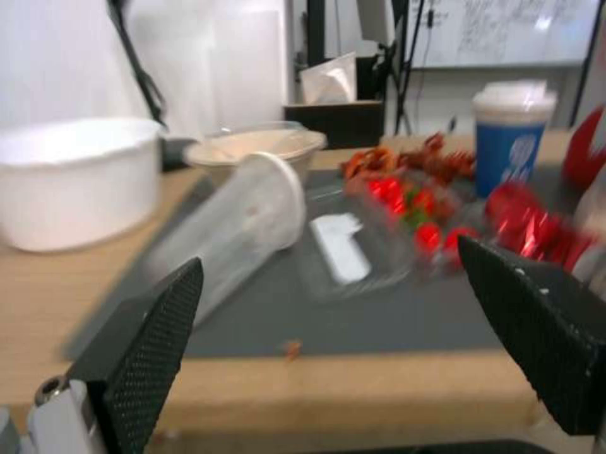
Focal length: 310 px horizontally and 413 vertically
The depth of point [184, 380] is 22 cm.
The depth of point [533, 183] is 50 cm.
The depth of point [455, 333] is 25 cm.
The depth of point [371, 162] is 53 cm.
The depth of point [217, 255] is 26 cm.
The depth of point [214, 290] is 26 cm.
